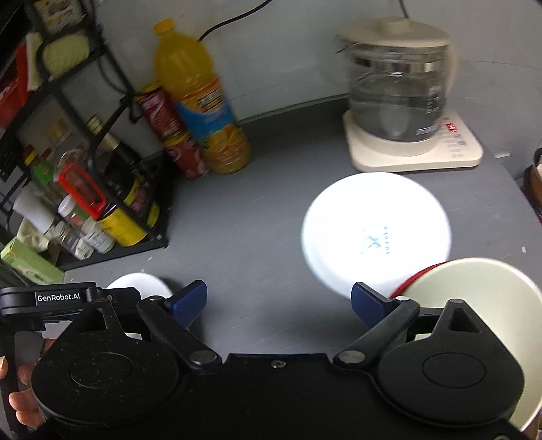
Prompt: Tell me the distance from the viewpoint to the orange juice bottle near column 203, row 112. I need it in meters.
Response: 0.323 meters.

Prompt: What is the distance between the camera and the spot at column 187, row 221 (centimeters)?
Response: 39.4 centimeters.

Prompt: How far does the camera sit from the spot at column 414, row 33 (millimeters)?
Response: 201 millimeters.

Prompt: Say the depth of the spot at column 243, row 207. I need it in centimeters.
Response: 37.6 centimeters.

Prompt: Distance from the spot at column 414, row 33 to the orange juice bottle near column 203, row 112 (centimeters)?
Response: 30.3 centimeters.

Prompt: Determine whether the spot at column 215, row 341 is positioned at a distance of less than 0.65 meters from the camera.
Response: Yes.

